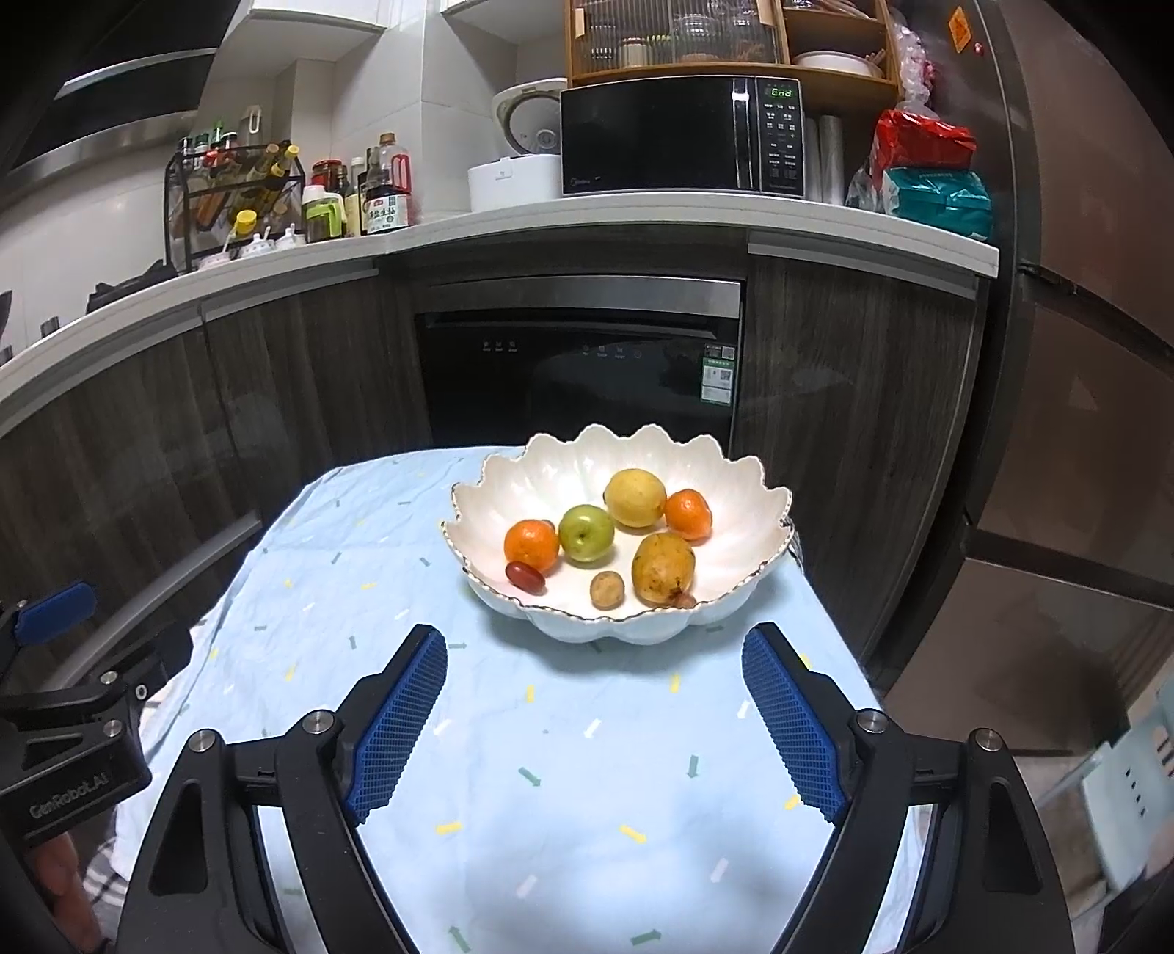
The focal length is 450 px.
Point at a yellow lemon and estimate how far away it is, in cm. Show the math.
Position in the image: (634, 497)
Endpoints: (603, 499), (665, 499)
Span in the image = 665 - 603 = 62 px
True span ≈ 5.7 cm
Distance = focal length * true span / span in the image = 450 * 5.7 / 62 = 41.4 cm
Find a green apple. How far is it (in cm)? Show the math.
Position in the image: (585, 533)
Endpoints: (581, 565), (590, 504)
Span in the image = sqrt((590 - 581)^2 + (565 - 504)^2) = 62 px
True span ≈ 5.1 cm
Distance = focal length * true span / span in the image = 450 * 5.1 / 62 = 37.0 cm
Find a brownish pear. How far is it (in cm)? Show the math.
Position in the image: (662, 567)
Endpoints: (632, 569), (694, 569)
Span in the image = 694 - 632 = 62 px
True span ≈ 4.7 cm
Distance = focal length * true span / span in the image = 450 * 4.7 / 62 = 34.1 cm
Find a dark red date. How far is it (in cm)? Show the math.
Position in the image: (523, 577)
Endpoints: (506, 567), (544, 589)
Span in the image = sqrt((544 - 506)^2 + (589 - 567)^2) = 44 px
True span ≈ 3.5 cm
Distance = focal length * true span / span in the image = 450 * 3.5 / 44 = 35.8 cm
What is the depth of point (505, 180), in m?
0.766
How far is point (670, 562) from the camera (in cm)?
33.0
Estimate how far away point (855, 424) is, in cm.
53.1
